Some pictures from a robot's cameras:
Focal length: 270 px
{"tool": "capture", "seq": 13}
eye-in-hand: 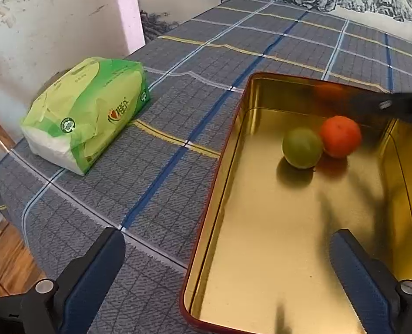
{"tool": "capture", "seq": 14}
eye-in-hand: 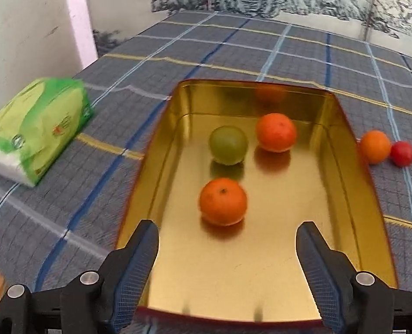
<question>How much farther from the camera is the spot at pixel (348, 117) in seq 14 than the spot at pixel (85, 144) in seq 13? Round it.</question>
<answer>8 cm</answer>
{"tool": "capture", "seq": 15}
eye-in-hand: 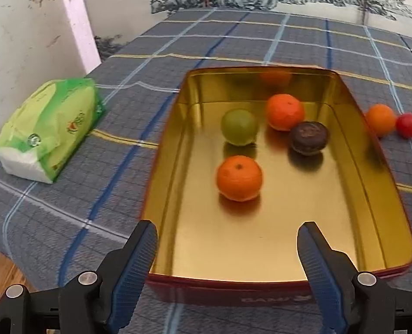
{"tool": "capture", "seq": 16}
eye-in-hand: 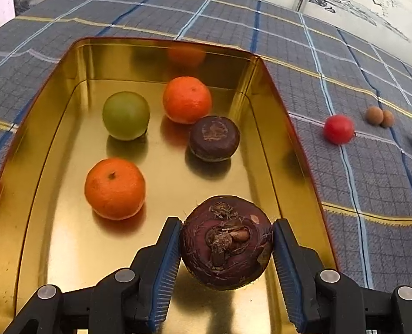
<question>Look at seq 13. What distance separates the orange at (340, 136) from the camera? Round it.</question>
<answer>22 cm</answer>
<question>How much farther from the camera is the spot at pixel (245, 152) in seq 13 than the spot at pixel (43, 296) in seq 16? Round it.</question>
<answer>19 cm</answer>
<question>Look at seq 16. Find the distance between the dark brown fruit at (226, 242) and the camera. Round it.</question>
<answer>10 cm</answer>
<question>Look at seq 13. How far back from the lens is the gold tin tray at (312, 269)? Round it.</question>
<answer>18 cm</answer>
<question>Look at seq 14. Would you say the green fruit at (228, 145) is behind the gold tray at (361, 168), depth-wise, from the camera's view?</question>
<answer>yep</answer>
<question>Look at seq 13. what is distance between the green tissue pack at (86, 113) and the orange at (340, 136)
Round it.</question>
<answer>24 cm</answer>
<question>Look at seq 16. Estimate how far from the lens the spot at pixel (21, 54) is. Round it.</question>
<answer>26 cm</answer>
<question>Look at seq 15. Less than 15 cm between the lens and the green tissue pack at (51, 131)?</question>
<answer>nope</answer>
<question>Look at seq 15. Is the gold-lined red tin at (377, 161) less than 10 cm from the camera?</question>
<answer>nope</answer>
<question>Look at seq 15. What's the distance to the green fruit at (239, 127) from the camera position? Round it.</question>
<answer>25 cm</answer>
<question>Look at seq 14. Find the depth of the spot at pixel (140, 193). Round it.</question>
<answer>20 cm</answer>
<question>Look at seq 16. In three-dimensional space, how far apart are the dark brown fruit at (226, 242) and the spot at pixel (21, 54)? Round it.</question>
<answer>34 cm</answer>
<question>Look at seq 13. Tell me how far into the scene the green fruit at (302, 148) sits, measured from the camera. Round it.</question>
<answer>22 cm</answer>
